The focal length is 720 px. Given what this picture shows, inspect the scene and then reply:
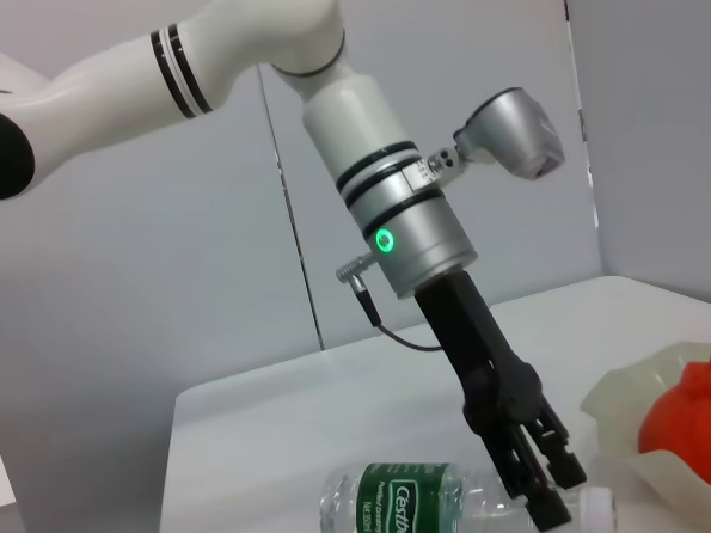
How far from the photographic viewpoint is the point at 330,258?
938 mm

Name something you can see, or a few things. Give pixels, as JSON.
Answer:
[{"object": "bottle", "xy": [404, 504]}]

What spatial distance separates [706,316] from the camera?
780 mm

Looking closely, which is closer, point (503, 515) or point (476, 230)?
point (503, 515)

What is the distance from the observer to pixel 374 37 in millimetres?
895

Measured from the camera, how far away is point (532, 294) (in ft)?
3.322

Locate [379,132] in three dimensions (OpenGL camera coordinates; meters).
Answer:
(0.014, 0.080, -0.432)

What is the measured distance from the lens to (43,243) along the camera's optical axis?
85.1 cm

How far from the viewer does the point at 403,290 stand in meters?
0.423

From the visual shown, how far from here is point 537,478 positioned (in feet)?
1.277

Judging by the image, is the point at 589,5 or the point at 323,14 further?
the point at 589,5

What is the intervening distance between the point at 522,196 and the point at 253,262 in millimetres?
375

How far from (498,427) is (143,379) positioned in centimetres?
61.3

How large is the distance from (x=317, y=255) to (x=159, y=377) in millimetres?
248

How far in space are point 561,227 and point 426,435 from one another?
476 millimetres

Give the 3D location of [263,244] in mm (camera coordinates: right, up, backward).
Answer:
(-116, 28, -913)

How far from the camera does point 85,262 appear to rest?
0.866 m

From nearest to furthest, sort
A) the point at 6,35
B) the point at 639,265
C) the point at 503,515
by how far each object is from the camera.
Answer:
1. the point at 503,515
2. the point at 6,35
3. the point at 639,265
